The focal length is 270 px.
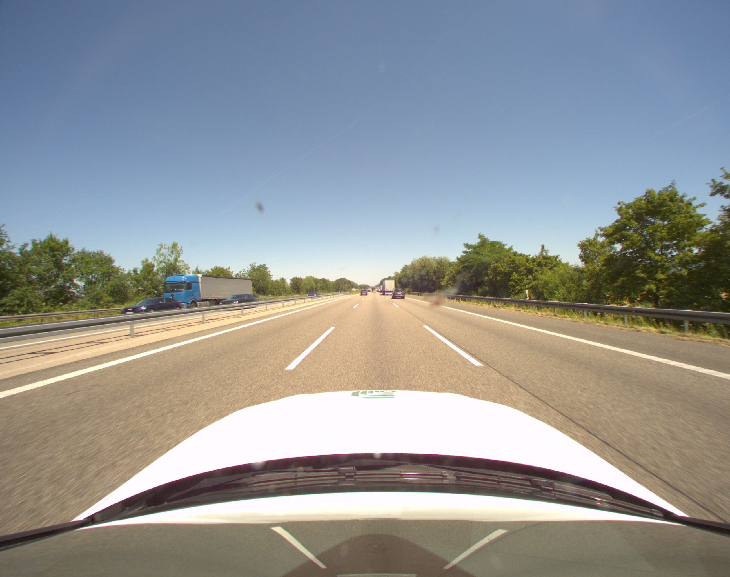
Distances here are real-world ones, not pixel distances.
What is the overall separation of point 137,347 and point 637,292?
69.1 ft

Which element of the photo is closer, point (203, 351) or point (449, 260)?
point (203, 351)

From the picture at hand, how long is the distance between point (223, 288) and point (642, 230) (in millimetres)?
39943

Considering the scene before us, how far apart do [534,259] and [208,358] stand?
2864 cm

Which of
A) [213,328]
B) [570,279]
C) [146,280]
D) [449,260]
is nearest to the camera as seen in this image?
[213,328]

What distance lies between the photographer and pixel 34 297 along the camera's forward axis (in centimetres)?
2394

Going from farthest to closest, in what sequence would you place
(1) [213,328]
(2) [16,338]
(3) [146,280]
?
(3) [146,280] > (1) [213,328] > (2) [16,338]

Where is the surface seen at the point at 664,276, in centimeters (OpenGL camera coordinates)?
(1378, 47, -1280)

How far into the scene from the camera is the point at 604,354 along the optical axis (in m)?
6.10

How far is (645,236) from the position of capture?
13973mm

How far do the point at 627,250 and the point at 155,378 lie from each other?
20.6 metres

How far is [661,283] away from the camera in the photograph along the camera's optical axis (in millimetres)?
13463

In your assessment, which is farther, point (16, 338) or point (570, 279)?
point (570, 279)

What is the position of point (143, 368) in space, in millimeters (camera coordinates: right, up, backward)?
(-4529, -1606, -5466)

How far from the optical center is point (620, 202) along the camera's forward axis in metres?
14.7

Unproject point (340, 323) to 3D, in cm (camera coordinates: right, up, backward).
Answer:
(-133, -162, -1232)

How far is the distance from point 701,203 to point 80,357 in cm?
2453

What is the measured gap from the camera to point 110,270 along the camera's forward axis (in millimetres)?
33466

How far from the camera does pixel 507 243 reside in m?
35.2

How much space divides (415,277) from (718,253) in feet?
217

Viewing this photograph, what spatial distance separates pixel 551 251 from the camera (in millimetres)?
25905

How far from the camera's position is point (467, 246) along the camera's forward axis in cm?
3853

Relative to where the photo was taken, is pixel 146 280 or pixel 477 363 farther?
pixel 146 280
